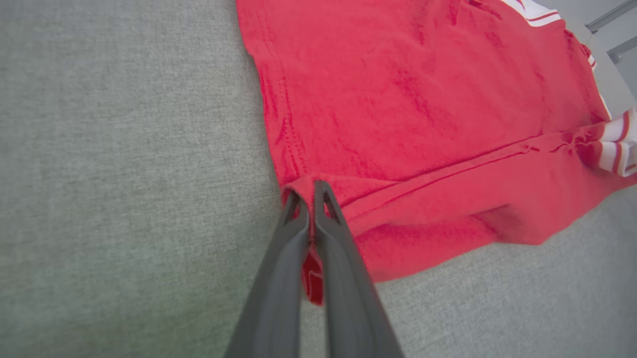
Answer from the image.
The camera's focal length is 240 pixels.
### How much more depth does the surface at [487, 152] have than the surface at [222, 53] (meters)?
0.044

